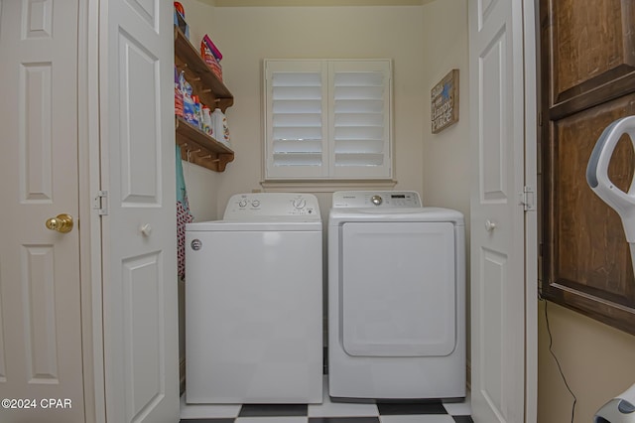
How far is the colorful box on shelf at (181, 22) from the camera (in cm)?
162.2
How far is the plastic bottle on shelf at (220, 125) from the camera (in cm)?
215.4
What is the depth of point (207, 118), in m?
1.949
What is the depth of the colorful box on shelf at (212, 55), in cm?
194.8
